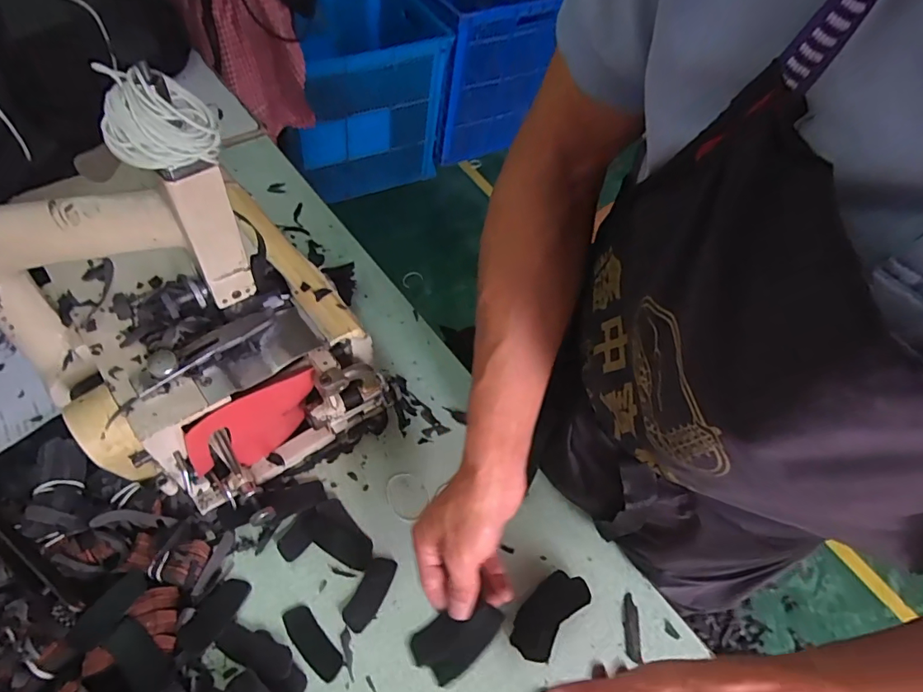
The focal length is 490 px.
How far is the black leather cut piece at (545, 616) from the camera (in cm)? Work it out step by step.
Endpoints: (581, 577), (523, 657)
Actual span ≈ 9.4 cm
Span in the image = √((581 - 523)² + (657 - 577)²) = 99 px
Depth = focal length · actual span / span in the image = 490 · 9.4 / 99 = 46.5 cm
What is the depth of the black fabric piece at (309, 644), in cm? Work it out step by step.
Endpoints: (288, 608), (337, 677)
Actual span ≈ 7.7 cm
Span in the image = √((337 - 288)² + (677 - 608)²) = 85 px
Depth = focal length · actual span / span in the image = 490 · 7.7 / 85 = 44.4 cm
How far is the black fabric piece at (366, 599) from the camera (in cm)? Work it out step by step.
Endpoints: (390, 558), (349, 630)
Actual span ≈ 8.0 cm
Span in the image = √((390 - 349)² + (630 - 558)²) = 83 px
Depth = focal length · actual span / span in the image = 490 · 8.0 / 83 = 47.2 cm
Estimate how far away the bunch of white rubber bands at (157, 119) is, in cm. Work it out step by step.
Endpoints: (100, 122), (218, 122)
Actual span ≈ 6.7 cm
Span in the image = 218 - 100 = 118 px
Depth = focal length · actual span / span in the image = 490 · 6.7 / 118 = 27.8 cm
